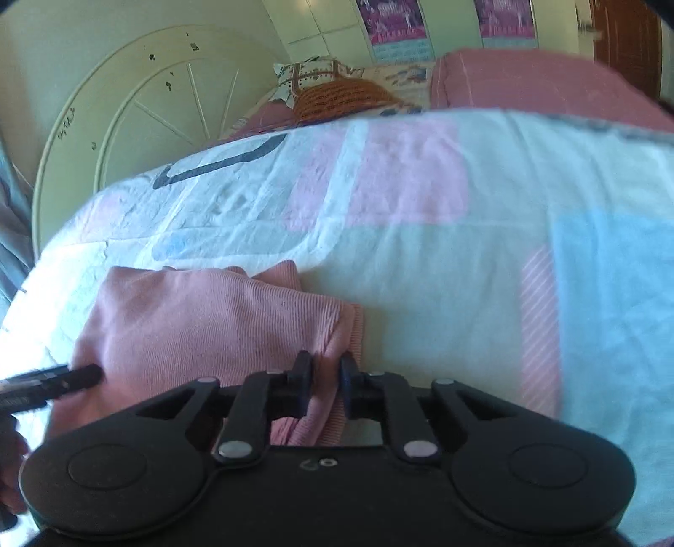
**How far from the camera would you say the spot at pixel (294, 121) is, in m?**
Roughly 1.086 metres.

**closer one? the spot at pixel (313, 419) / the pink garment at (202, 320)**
The spot at pixel (313, 419).

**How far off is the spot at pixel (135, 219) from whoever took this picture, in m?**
Roughly 0.401 metres.

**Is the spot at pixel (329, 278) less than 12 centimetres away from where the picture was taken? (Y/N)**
N.

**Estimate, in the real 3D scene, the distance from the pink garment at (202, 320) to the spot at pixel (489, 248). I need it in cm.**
Roughly 17.9 centimetres.

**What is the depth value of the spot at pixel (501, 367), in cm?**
Roughly 13.7 centimetres.

